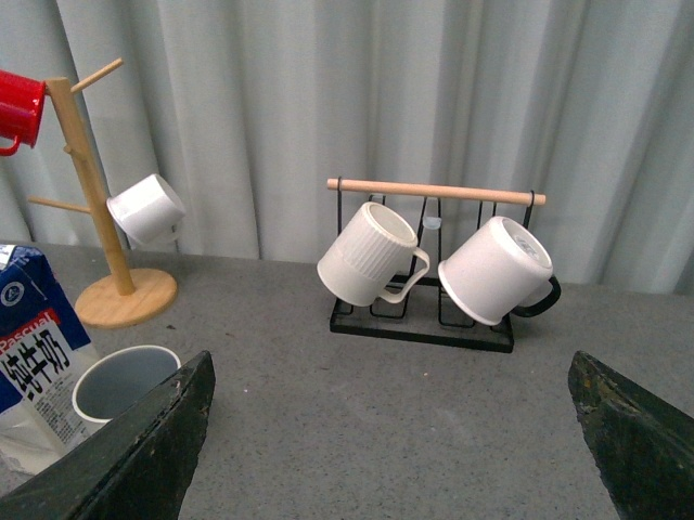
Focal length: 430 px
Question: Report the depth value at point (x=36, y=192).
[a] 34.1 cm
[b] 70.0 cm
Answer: b

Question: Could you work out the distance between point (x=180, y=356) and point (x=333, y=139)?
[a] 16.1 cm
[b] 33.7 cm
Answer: b

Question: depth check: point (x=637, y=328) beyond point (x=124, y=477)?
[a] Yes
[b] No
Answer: a

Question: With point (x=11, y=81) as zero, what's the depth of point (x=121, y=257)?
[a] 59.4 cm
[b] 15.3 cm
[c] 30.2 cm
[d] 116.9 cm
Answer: b

